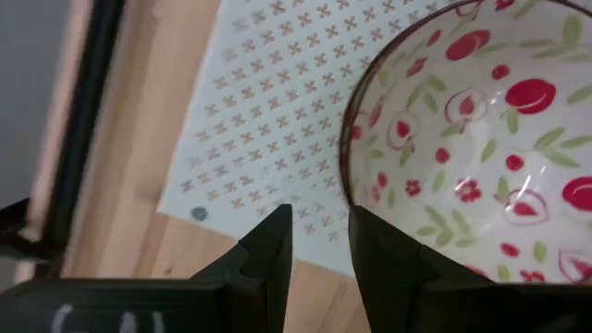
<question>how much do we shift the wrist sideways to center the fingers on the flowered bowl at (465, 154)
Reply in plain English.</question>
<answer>Close to 7.0cm right.</answer>
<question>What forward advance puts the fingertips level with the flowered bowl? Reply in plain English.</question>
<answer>The flowered bowl: 4.1cm.</answer>
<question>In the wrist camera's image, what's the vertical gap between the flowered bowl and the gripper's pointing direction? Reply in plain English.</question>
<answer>Estimate: 1.3cm up.</answer>
